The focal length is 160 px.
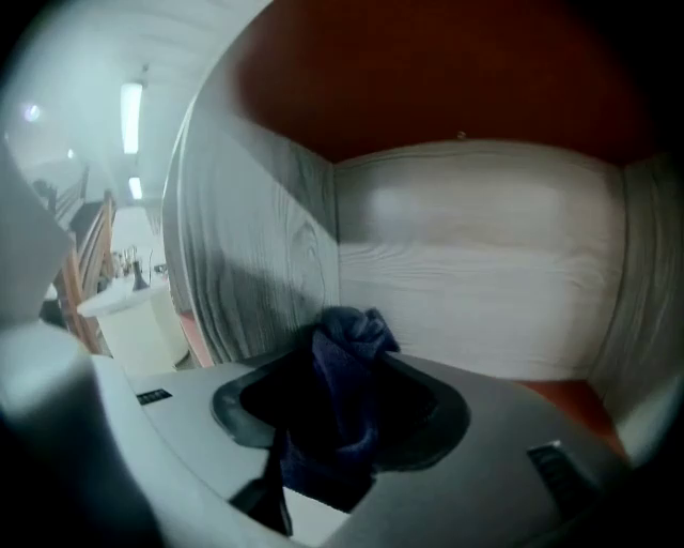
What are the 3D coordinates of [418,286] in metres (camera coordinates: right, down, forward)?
(0.067, 0.013, 0.132)

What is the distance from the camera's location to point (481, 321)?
0.107m

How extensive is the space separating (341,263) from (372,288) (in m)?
0.041

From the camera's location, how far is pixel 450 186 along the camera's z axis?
0.104m

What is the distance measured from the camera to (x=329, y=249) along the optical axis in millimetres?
155

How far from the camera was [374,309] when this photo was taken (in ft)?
0.518

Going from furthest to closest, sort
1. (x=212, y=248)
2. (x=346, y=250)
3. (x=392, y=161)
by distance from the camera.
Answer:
(x=346, y=250), (x=392, y=161), (x=212, y=248)

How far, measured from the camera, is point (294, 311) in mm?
121

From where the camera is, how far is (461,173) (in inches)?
3.84

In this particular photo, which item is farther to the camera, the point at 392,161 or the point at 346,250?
the point at 346,250

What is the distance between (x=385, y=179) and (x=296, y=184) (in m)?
0.077

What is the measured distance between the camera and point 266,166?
8.9cm

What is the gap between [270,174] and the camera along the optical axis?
0.306 ft

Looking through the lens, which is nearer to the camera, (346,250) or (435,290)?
(435,290)

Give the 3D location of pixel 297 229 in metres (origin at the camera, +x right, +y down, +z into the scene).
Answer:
(-0.033, -0.032, 0.119)

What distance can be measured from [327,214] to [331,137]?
0.220 feet

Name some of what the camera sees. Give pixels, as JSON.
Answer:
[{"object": "blue cloth", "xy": [347, 344]}]

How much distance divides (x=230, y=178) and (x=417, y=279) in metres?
0.152
